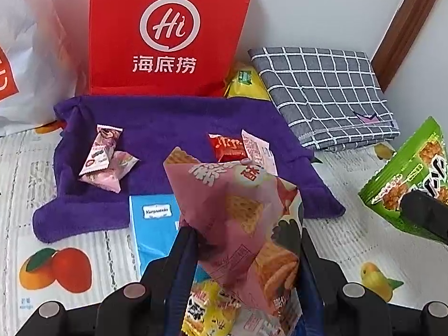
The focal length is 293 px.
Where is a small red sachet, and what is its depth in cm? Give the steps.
Pixel: (227, 148)
Edges: (213, 149), (244, 145)
Apparent size = √((244 − 213)² + (149 − 145)²) = 31 px
Physical size ≈ 4.5 cm
Depth = focal length × physical size ÷ apparent size = 293 × 4.5 ÷ 31 = 42.5 cm
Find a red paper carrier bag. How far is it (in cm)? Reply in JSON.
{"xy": [172, 17], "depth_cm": 35.2}
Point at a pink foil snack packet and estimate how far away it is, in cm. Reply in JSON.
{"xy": [238, 212], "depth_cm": 10.8}
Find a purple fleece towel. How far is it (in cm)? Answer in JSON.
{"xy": [162, 136], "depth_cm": 42.0}
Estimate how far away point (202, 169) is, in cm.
11.1
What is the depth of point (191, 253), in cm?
10.6
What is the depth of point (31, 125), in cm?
35.1
